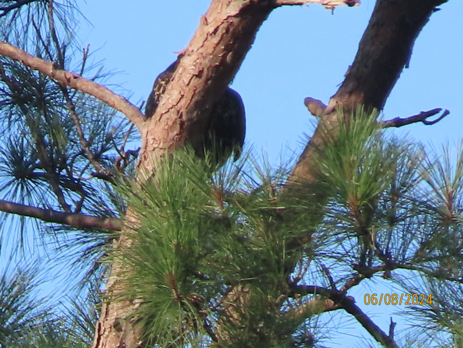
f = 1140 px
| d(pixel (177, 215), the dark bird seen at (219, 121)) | 3.0 feet |
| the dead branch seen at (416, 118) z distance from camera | 10.1 feet |
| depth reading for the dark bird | 11.0 feet |
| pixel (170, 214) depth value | 8.1 feet |
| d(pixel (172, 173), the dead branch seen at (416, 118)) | 2.8 feet |
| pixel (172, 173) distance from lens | 8.3 feet |
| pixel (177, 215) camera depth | 8.1 feet |
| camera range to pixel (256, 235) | 8.4 feet |
